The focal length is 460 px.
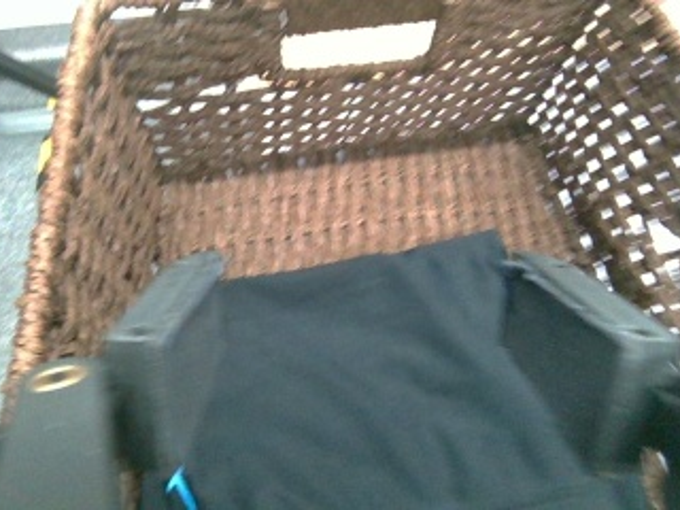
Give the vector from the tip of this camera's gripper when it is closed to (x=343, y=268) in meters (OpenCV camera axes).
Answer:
(-0.002, 0.000, 0.136)

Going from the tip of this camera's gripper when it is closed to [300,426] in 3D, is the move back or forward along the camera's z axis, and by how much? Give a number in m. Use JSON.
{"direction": "forward", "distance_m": 0.103}

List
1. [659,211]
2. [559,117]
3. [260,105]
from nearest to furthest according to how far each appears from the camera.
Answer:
[659,211] < [260,105] < [559,117]

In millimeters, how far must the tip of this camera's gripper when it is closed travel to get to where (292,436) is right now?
130

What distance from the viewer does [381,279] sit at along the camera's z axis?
0.25 m

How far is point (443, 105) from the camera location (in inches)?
11.59

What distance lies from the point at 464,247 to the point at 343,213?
7.4 centimetres

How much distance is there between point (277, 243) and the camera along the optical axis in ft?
0.89

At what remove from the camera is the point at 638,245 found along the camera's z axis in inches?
9.46

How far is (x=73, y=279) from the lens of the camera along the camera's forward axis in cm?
14.9

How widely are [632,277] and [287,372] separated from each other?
0.18 meters

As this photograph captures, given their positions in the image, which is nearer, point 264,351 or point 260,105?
point 264,351

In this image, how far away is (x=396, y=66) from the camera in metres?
0.26

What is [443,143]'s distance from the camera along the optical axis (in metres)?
0.32

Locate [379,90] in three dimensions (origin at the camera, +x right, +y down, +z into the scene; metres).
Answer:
(0.023, -0.098, 0.275)

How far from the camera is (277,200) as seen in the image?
0.29 m

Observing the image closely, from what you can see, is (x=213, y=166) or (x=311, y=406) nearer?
(x=311, y=406)

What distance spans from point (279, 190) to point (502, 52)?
6.04 inches

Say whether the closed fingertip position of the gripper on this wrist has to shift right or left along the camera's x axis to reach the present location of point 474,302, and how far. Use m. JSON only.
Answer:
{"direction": "right", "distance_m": 0.068}

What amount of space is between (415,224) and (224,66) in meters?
0.14

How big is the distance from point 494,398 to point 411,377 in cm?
4.0

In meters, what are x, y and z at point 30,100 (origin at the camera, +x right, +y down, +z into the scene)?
(-0.799, -0.399, 1.141)

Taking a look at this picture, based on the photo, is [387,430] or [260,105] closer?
[387,430]

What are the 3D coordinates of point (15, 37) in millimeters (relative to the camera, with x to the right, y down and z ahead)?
(-890, -599, 1209)

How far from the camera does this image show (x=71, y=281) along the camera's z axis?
14.7 centimetres

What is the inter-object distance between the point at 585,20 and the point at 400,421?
23.2 cm

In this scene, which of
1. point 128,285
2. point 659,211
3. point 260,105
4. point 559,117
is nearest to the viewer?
point 128,285
